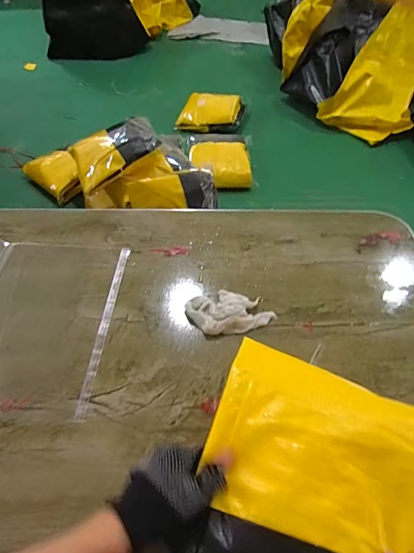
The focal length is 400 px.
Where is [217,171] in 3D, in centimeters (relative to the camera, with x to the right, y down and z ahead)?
(3.8, -39.8, 149.6)

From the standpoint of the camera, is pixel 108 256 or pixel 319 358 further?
pixel 108 256

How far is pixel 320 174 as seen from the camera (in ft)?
5.296

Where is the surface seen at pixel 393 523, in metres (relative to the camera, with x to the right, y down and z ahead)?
(0.170, 0.224, 0.360)

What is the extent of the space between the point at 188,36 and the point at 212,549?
2723mm

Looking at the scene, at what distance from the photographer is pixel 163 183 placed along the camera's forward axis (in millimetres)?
1220

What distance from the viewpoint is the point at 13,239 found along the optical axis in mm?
702

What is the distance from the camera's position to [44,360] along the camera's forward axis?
54.7 centimetres

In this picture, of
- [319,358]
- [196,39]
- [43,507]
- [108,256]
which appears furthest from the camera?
[196,39]

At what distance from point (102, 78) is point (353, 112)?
130.6 centimetres

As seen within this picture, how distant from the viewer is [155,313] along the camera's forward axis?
595 millimetres

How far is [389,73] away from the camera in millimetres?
1820

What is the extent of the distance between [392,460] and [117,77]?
2231 millimetres

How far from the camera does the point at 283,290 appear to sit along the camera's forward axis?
0.622 metres

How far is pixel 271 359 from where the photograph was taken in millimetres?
474

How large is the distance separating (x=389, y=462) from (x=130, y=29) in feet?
8.348

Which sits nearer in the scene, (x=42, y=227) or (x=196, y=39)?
(x=42, y=227)

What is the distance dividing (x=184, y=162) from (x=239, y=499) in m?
1.168

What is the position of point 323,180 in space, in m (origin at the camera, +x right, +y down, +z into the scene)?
(0.469, -0.386, 1.592)

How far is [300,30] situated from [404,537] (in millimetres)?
2148

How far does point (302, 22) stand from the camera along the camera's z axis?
6.319ft

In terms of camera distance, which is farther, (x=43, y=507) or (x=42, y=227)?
(x=42, y=227)

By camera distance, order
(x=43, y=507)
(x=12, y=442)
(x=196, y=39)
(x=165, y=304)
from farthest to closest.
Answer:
(x=196, y=39), (x=165, y=304), (x=12, y=442), (x=43, y=507)
